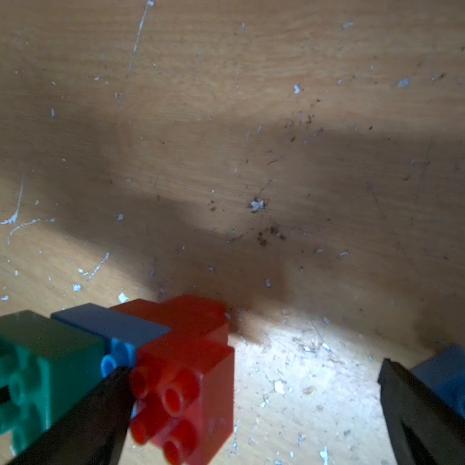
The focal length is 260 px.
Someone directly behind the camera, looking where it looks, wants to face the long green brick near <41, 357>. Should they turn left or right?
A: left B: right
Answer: A
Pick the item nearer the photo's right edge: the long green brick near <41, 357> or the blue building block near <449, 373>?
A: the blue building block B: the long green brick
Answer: A
